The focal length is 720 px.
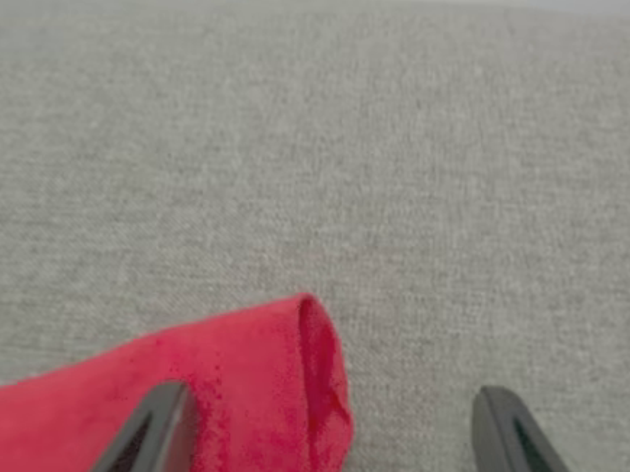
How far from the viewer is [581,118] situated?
18.6 cm

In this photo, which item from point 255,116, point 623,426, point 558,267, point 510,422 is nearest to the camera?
point 510,422

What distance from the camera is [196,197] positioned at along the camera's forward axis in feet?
0.529

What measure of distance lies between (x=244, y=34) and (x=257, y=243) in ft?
0.300

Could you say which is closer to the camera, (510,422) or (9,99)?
(510,422)

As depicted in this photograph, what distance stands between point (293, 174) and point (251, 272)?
0.107 ft

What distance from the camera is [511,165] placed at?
0.171m

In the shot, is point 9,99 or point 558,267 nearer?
point 558,267

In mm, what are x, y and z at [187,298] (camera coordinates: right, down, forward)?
(-25, 13, 139)

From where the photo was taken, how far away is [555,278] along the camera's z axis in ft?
0.474

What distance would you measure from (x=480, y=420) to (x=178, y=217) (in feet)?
0.269

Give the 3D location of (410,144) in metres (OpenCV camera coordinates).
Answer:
(0.023, -0.022, 0.177)

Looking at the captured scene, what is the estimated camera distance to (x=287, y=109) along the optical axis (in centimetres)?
18.8

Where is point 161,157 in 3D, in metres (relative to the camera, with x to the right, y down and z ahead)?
(-0.037, -0.018, 0.173)

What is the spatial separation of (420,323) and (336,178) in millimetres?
46

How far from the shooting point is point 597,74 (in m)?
0.202

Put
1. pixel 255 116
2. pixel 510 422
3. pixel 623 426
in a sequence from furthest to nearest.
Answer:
pixel 255 116 > pixel 623 426 > pixel 510 422

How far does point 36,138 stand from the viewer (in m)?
0.178

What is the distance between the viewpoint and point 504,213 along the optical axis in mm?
158

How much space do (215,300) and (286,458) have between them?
0.048 meters

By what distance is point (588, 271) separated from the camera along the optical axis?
0.478 ft

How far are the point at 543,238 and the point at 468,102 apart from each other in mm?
53

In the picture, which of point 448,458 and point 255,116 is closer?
point 448,458
